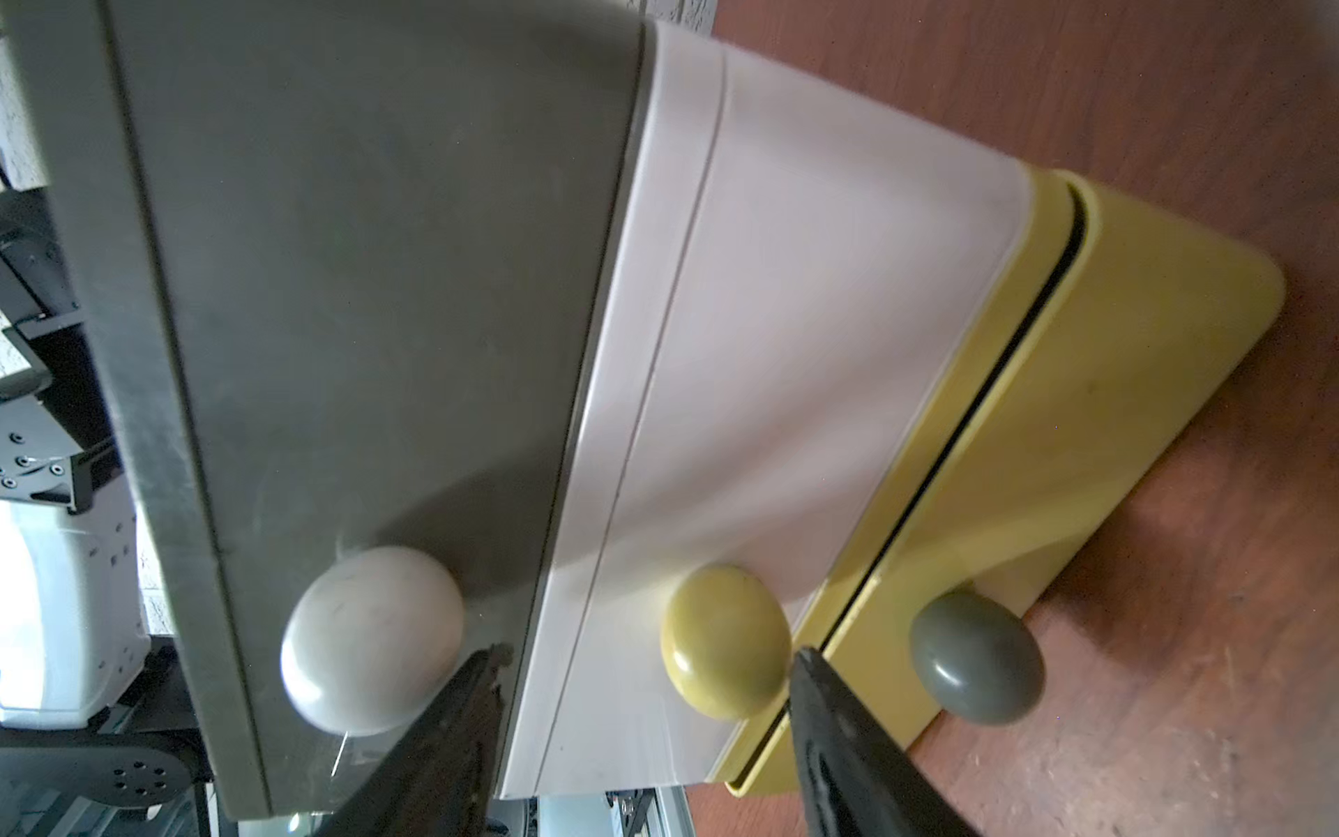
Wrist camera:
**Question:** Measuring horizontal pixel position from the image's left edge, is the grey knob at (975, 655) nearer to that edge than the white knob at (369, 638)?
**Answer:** no

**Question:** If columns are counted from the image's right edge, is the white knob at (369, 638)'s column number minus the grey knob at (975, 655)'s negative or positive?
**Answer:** positive

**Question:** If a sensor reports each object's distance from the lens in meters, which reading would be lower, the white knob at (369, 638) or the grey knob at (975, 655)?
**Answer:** the white knob

